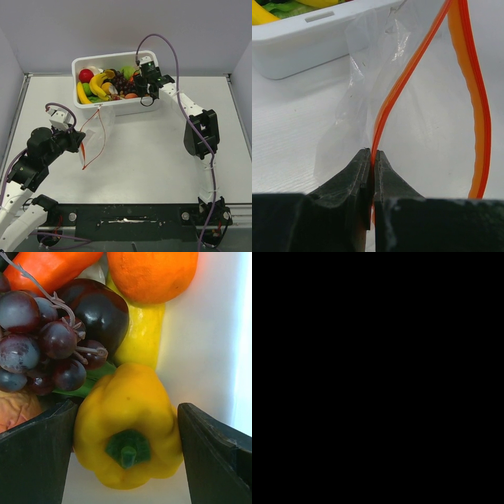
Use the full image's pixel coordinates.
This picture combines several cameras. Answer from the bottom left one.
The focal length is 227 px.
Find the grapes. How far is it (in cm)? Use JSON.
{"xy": [26, 341], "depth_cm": 11.2}
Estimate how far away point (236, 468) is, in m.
0.067
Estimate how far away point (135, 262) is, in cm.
15.9
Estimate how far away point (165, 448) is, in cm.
12.5
